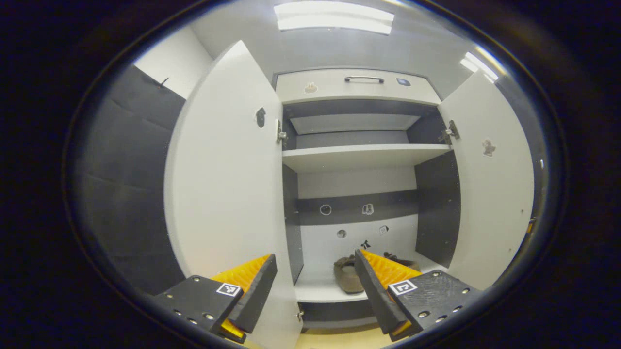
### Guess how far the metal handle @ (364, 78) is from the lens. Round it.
About 32 cm

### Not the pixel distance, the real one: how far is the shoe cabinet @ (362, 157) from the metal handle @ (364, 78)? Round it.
About 25 cm

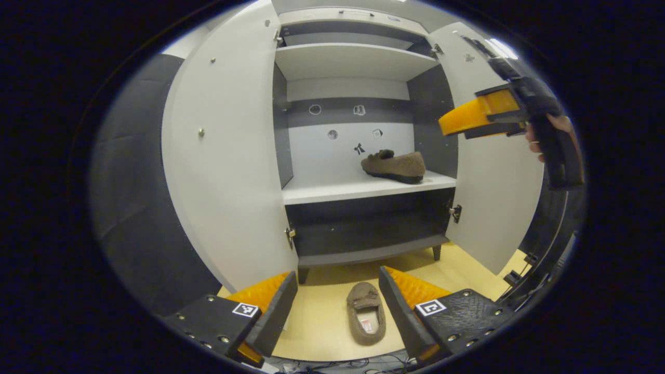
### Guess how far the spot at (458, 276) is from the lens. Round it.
About 32 cm

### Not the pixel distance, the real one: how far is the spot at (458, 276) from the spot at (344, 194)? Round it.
About 46 cm

